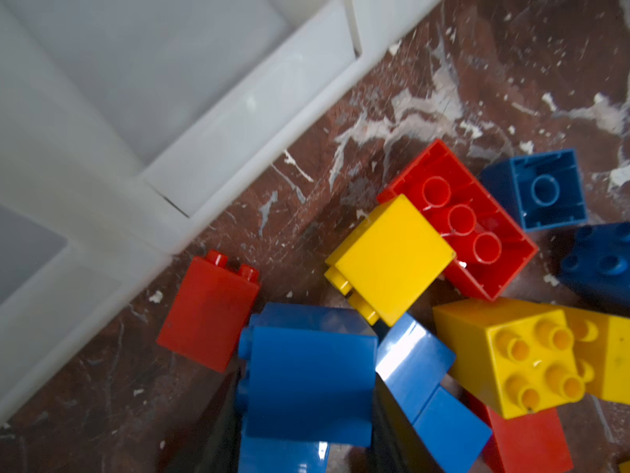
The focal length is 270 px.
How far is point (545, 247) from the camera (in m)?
0.142
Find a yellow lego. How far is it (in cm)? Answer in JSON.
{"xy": [391, 257], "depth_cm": 10.5}
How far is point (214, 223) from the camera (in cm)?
13.3
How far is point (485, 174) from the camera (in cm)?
13.4
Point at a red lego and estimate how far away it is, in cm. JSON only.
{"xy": [211, 315], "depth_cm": 11.6}
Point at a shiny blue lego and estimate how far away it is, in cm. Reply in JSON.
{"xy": [308, 368], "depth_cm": 8.1}
